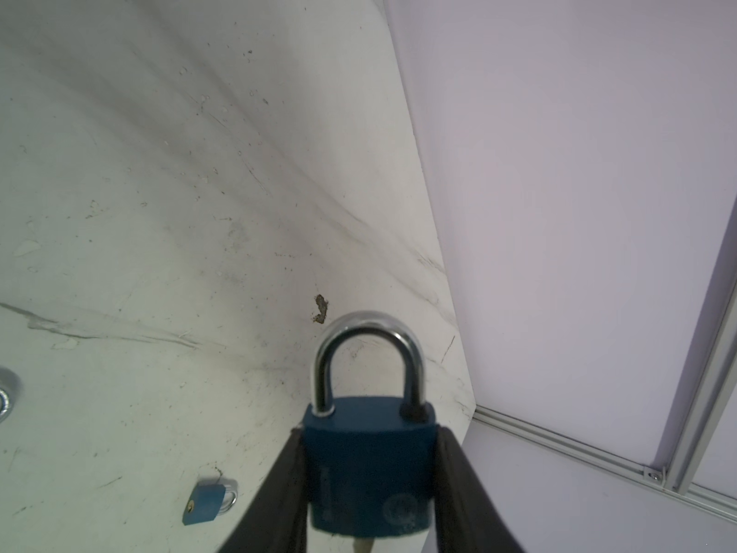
Operator: Of pixel <507, 86> and pixel <505, 244>, which has the smaller depth?
Robot: pixel <507, 86>
Operator: Let me check the distance from pixel <507, 86> to pixel <505, 244>.
Robot: 224 mm
Operator: Could you estimate how far pixel <537, 239> is from the camera?
Robot: 480 mm
Operator: How far from the camera would you say pixel <515, 192> is?
Robot: 457 mm
Operator: Which is nearer to the camera, would you say: pixel <279, 301> or pixel <682, 344>?
Robot: pixel <279, 301>
Operator: Camera-to-pixel <367, 121> range?
Robot: 380 mm
